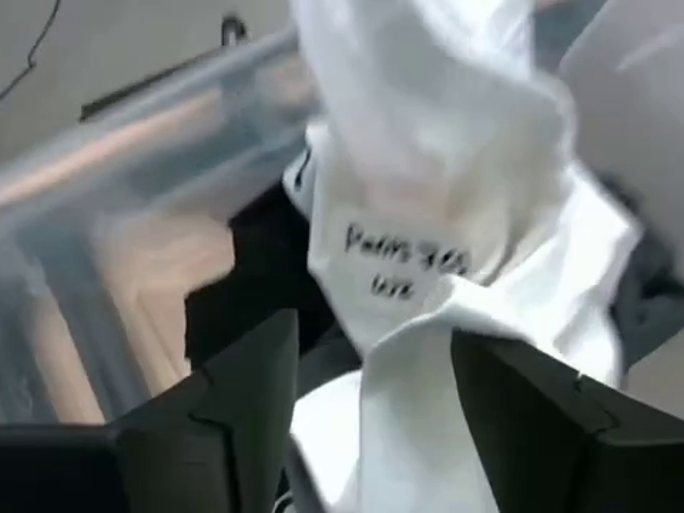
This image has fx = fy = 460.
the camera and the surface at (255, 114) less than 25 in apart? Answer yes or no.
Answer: yes
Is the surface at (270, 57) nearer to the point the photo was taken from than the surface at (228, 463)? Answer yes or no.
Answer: no
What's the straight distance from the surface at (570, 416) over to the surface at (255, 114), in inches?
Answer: Straight-line distance, the surface at (570, 416) to the surface at (255, 114): 9 in.
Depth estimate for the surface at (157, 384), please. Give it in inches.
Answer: The distance between the lens and the surface at (157, 384) is 10 in.
